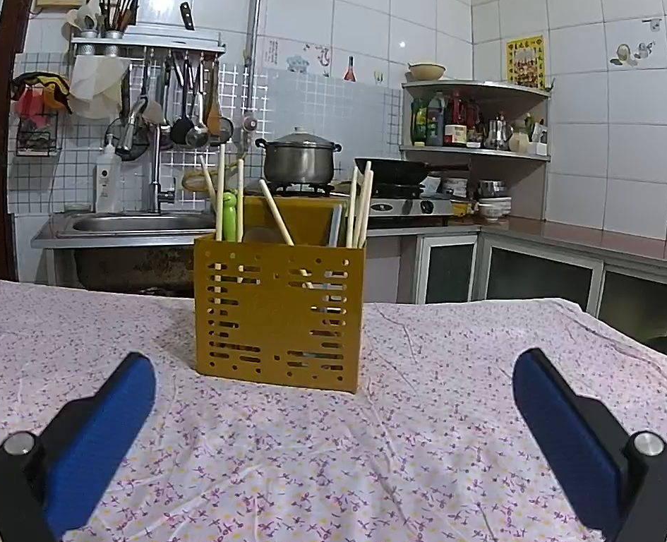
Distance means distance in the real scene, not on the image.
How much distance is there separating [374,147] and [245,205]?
1.719 m

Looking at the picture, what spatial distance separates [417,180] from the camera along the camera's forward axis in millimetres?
1681

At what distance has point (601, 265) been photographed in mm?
1221

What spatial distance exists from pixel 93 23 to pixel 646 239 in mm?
2303

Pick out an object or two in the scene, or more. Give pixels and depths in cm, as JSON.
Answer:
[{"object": "green utensil", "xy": [227, 217], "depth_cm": 43.3}, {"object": "yellow perforated utensil holder", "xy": [281, 312], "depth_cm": 38.0}]

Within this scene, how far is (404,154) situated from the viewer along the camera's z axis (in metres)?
2.153

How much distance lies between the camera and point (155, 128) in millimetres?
1378

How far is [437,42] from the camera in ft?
6.950

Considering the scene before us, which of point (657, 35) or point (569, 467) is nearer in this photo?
point (569, 467)

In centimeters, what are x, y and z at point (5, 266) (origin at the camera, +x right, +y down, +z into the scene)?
(-125.9, 2.0, 132.1)

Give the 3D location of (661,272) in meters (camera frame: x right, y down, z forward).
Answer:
(0.982, 0.035, 1.034)

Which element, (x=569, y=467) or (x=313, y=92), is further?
(x=313, y=92)

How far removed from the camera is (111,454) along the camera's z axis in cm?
7.7

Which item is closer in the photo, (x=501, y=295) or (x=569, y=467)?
(x=569, y=467)

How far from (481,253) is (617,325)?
627 mm

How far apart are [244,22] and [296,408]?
1713 millimetres

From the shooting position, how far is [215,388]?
37.2 centimetres

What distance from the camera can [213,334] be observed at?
39.4cm
